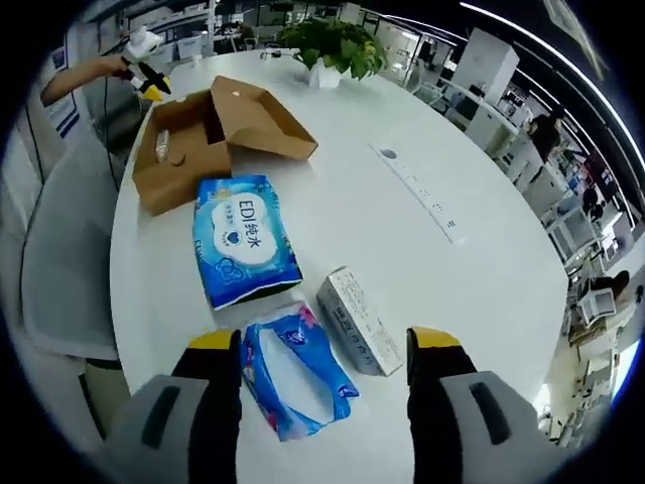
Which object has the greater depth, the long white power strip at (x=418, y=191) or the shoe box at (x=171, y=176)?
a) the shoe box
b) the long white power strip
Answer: b
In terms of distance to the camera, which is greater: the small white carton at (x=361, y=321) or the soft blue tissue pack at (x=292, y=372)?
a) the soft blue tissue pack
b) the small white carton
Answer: b
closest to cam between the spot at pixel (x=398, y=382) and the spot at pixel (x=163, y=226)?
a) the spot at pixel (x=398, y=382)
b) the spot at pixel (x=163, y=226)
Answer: a
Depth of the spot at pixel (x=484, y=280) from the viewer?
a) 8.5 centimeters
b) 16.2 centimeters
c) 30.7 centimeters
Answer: c
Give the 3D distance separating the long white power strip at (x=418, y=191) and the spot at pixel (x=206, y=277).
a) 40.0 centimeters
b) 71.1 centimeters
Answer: a
